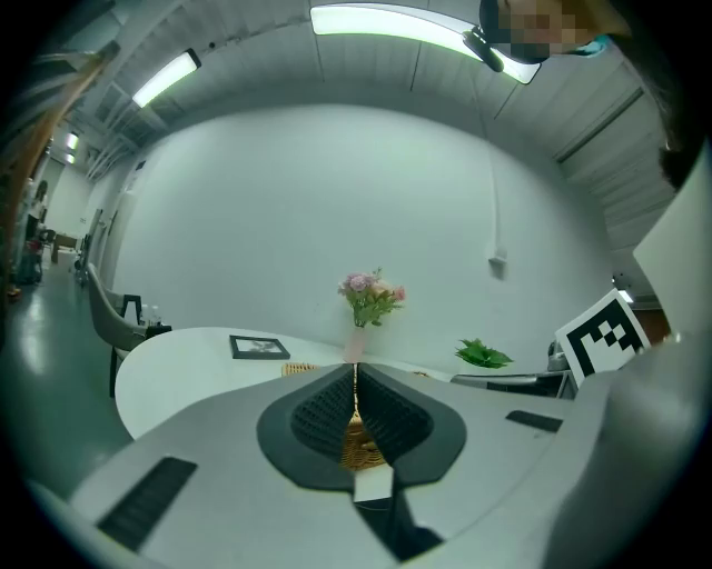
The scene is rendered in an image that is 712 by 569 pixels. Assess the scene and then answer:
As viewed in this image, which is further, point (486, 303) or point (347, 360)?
point (486, 303)

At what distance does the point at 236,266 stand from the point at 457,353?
1.056 m

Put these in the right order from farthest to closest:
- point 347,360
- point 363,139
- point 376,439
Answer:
point 363,139 → point 347,360 → point 376,439

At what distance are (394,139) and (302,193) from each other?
2.057 ft

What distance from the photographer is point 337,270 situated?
2.377ft

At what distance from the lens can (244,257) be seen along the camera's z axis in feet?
2.445

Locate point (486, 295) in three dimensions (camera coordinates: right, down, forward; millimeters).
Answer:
(636, 56, 699)

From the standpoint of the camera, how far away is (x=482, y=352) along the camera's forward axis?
0.483 metres

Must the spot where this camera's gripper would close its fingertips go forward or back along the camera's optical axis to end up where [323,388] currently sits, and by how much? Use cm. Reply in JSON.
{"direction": "back", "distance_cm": 3.8}

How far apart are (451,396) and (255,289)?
846 millimetres

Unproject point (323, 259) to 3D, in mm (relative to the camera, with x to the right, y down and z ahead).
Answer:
(-146, -107, 731)

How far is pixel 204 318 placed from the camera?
72.1 centimetres

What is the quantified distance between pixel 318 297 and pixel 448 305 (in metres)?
0.581

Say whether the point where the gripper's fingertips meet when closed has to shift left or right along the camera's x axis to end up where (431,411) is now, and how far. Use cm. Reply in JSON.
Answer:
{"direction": "right", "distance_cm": 2.0}

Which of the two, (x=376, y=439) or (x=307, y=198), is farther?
(x=307, y=198)

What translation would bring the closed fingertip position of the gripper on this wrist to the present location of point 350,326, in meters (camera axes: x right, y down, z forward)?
(-0.030, 0.129, 0.594)

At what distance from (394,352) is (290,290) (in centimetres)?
53.0

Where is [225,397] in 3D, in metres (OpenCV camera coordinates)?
(-0.054, 0.047, 0.051)

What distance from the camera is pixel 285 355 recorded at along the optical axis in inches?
17.44

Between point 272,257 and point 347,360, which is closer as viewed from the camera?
point 347,360

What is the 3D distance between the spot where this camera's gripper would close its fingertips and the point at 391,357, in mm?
646

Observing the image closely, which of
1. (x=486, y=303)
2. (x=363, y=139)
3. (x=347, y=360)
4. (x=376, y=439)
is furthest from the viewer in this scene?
(x=363, y=139)

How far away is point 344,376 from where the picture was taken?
0.092 meters

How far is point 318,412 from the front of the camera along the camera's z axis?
0.065 metres

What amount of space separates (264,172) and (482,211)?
1229 mm

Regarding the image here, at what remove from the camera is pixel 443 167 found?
30.11 inches

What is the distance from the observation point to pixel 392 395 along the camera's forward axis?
72 mm
